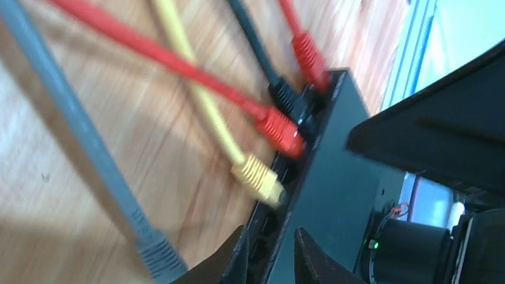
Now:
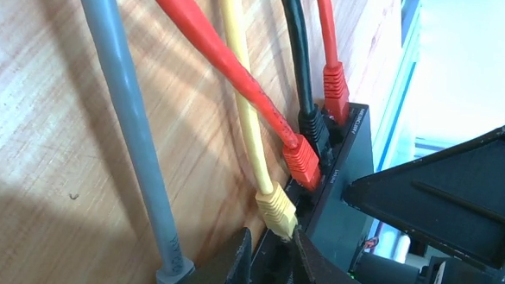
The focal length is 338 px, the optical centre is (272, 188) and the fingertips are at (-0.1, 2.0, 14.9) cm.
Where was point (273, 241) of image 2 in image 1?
[263, 210]
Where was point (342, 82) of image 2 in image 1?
[311, 51]
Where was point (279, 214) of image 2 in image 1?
[256, 182]
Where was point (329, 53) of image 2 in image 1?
[293, 26]
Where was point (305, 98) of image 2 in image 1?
[268, 73]
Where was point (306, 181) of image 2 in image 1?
[285, 150]
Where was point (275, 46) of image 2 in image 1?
[231, 28]
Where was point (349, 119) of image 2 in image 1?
[329, 85]
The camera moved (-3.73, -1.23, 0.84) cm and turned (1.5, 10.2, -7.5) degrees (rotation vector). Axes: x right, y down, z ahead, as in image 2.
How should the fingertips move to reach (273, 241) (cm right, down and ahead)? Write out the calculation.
Same point in image 1: (263, 210)
Lens distortion: small
Without the rotation = (263, 210) rotated by (-1.5, -10.2, 7.5) degrees = (198, 214)
Shift in x = 198 - 273 = -75 px
Pixels from centre = 198 - 272 = -74 px
Depth = (focal length * move right - pixels from centre * move ahead) / shift = (338 * (-3.73) - (-74) * 0.84) / (-75) = (-1260.74 - (-62.16)) / (-75) = -1198.58 / (-75) = 16.0 cm
Right of the camera = (x - centre x) * depth / focal length = (273 - 272) * 16.0 / 338 = 0.0 cm
Down from the camera = (y - centre y) * depth / focal length = (241 - 188) * 16.0 / 338 = 2.5 cm
Offset = (right, down, depth) - fingertips = (0.0, 2.5, 16.0) - (-0.1, 2.0, 14.9) = (0.1, 0.5, 1.1) cm
Between the fingers? maybe
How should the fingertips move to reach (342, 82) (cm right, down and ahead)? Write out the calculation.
Same point in image 1: (311, 51)
Lens distortion: small
Without the rotation = (311, 51) rotated by (-1.5, -10.2, 7.5) degrees = (267, 65)
Shift in x = 267 - 342 = -75 px
Pixels from centre = 267 - 272 = -5 px
Depth = (focal length * move right - pixels from centre * move ahead) / shift = (338 * (-3.73) - (-5) * 0.84) / (-75) = (-1260.74 - (-4.2)) / (-75) = -1256.54 / (-75) = 16.8 cm
Right of the camera = (x - centre x) * depth / focal length = (342 - 272) * 16.8 / 338 = 3.5 cm
Down from the camera = (y - centre y) * depth / focal length = (82 - 188) * 16.8 / 338 = -5.3 cm
Offset = (right, down, depth) - fingertips = (3.5, -5.3, 16.8) - (-0.1, 2.0, 14.9) = (3.6, -7.3, 1.9) cm
Between the fingers? no
